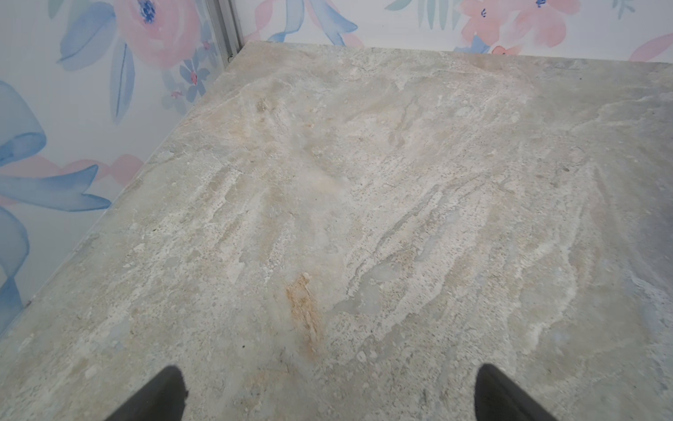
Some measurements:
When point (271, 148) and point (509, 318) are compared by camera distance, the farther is point (271, 148).
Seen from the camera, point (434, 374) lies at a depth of 188 millimeters.
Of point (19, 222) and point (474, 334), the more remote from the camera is point (19, 222).
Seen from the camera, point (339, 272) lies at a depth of 233 millimeters.
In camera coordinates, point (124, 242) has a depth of 258 millimeters.
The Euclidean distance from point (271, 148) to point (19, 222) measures 230 millimeters.
